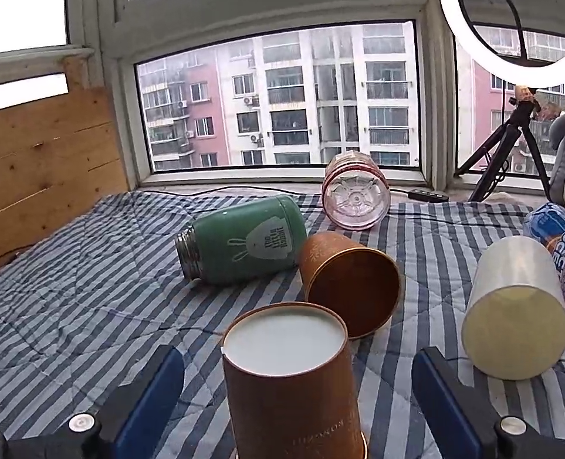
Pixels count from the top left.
(1) Which is nearest the camera out of the spot at 161,170 and the spot at 371,382?
Solution: The spot at 371,382.
(2) What's the depth to the spot at 212,34? Round it. Don't use digits.
Solution: Sixty-six centimetres.
(3) What is the distance between the camera and the spot at 175,445? Round it. Don't use digits.
Solution: Eighteen centimetres.
(4) The spot at 479,370 or the spot at 535,368: which one is farther away from the camera?
Solution: The spot at 479,370.
(5) Not the pixel distance, the real one: how far is the spot at 371,382 from the spot at 535,368? Round it. Don't use digits.
Solution: Eleven centimetres.
